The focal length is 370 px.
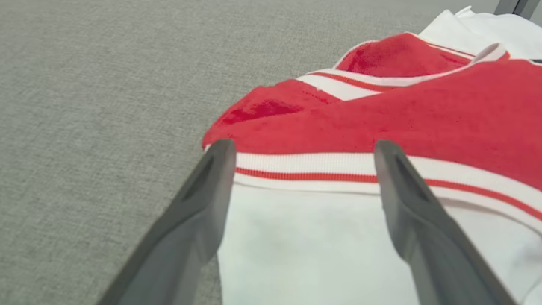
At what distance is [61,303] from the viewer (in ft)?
0.46

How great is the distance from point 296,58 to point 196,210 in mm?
180

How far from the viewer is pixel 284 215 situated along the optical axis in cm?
14.4

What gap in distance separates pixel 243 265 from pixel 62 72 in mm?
170

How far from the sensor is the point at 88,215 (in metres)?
0.16

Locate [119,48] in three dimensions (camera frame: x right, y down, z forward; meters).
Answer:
(-0.099, -0.068, 0.247)

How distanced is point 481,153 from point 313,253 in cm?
7.8

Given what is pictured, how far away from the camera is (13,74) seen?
0.23 metres

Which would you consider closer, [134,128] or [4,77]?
[134,128]

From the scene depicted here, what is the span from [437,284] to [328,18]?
0.860 ft

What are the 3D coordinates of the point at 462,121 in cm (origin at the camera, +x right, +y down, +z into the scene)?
(8.2, -1.3, 14.7)

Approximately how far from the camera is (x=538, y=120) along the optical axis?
0.463ft

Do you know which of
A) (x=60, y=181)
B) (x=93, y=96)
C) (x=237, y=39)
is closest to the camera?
(x=60, y=181)

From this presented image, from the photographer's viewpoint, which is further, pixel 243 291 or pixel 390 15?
pixel 390 15

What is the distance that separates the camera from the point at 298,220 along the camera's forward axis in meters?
0.14

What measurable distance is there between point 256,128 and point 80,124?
96mm

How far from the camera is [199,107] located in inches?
8.07

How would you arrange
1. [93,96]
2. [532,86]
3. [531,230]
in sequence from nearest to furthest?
[531,230]
[532,86]
[93,96]

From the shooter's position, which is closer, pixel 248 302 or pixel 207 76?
pixel 248 302

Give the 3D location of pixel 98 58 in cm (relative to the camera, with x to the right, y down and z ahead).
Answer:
(-10.8, -6.0, 23.9)

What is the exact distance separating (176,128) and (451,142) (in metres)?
0.13

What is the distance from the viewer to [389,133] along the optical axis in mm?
152

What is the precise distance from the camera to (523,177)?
0.13 meters
